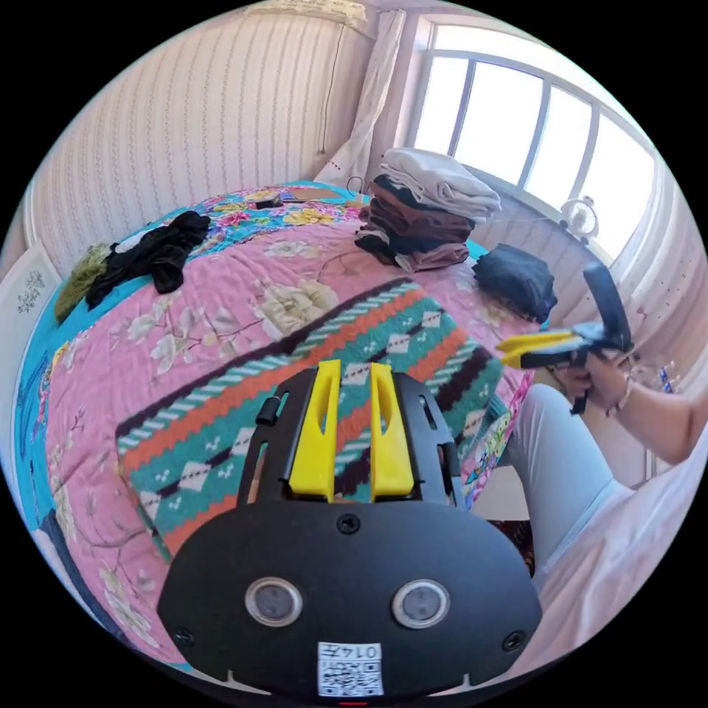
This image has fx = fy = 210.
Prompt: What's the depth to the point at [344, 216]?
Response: 28.5 in

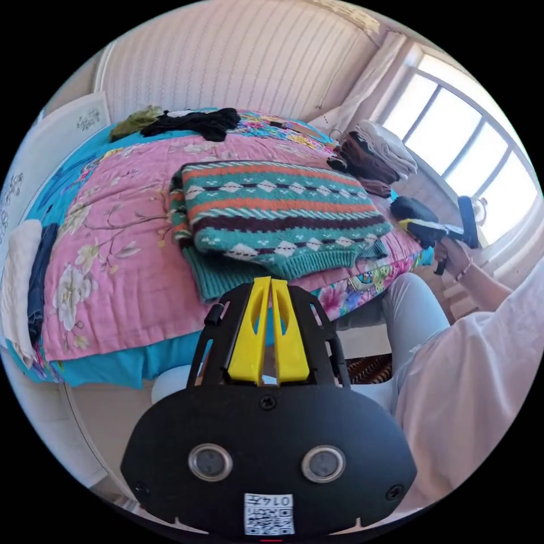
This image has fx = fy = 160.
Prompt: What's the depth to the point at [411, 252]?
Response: 18.5 in

